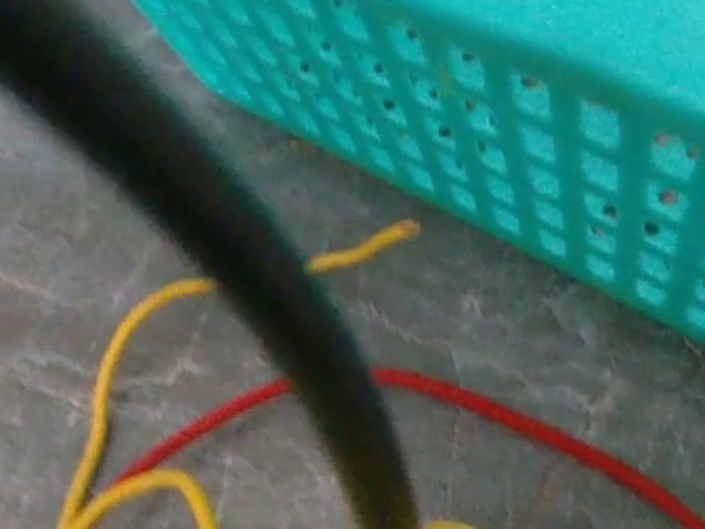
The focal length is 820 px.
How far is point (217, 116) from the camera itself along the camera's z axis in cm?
21.8

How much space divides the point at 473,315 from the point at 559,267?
2.1 cm

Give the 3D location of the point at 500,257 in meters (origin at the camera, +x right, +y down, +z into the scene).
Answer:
(0.034, -0.002, 0.184)

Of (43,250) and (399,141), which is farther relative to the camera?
(43,250)

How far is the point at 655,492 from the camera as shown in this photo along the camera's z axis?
0.146 metres

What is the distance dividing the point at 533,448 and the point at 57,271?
4.59 inches

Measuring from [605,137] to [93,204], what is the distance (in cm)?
13.9

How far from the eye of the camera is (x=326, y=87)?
15.9 cm

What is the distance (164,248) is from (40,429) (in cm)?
4.8

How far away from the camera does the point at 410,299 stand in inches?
7.13

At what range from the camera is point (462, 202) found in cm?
17.1

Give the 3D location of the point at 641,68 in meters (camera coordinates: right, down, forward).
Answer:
(0.025, -0.017, 0.069)

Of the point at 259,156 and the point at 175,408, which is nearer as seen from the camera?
the point at 175,408

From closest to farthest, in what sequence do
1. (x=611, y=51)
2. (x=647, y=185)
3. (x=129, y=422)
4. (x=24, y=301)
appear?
(x=611, y=51)
(x=647, y=185)
(x=129, y=422)
(x=24, y=301)

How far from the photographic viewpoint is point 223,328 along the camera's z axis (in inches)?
7.23

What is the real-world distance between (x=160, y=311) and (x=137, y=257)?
0.055 feet

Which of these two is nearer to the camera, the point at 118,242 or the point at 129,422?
the point at 129,422

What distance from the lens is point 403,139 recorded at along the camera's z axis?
16.0 centimetres

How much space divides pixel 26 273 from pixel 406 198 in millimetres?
91

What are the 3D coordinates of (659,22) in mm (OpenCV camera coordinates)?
(27, -22, 71)

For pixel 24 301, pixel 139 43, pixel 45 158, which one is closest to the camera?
pixel 24 301

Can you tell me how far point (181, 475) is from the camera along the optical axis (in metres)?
0.163

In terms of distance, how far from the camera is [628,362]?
166 millimetres
